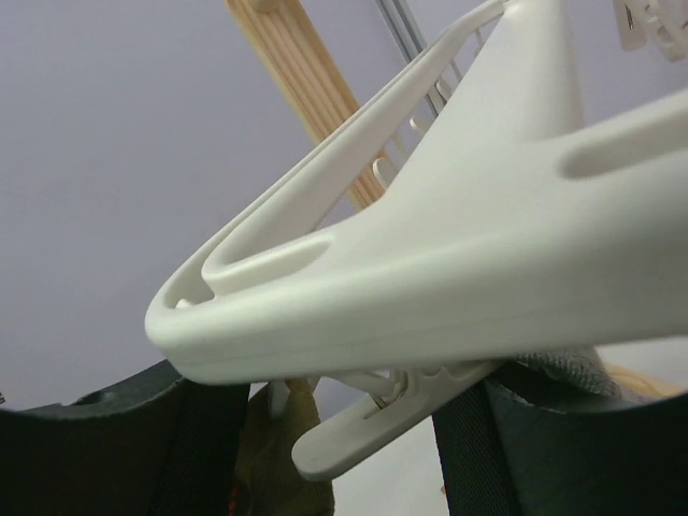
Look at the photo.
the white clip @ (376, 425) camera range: 9.7 centimeters
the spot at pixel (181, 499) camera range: 8.0 centimeters
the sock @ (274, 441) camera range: 11.4 centimeters
